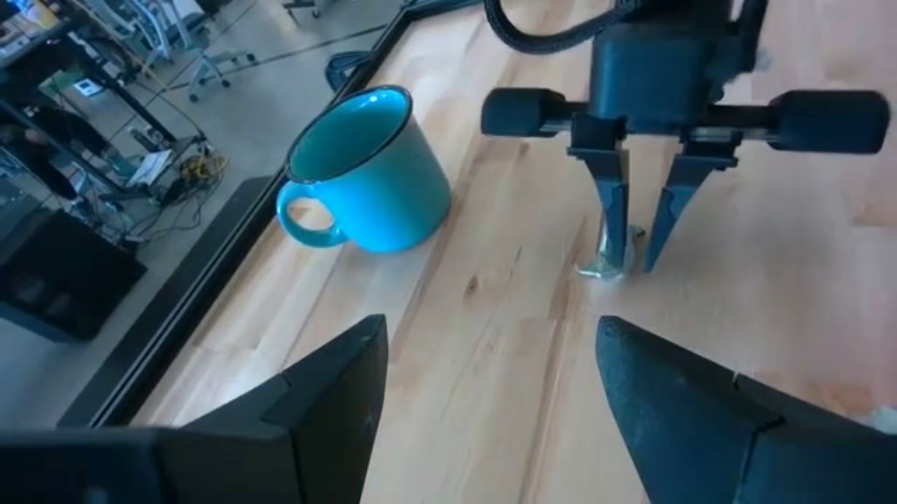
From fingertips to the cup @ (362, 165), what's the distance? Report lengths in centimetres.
About 22.8 centimetres.
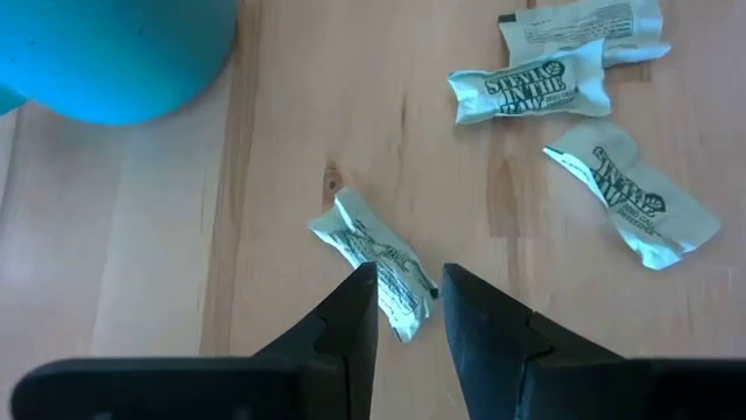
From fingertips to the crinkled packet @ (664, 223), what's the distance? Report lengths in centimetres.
About 9.8 centimetres.
